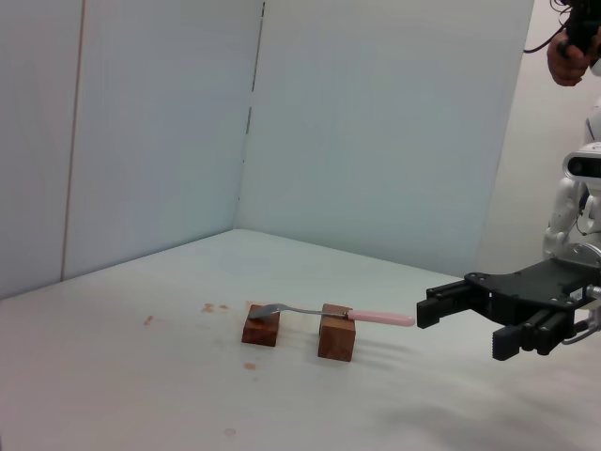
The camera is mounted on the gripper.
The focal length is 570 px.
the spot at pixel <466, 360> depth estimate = 20.9 in
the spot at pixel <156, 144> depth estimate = 27.0 in
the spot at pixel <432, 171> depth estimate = 33.0 in
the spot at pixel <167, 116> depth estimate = 27.4 in
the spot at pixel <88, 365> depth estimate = 16.6 in
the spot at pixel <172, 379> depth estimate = 16.4 in
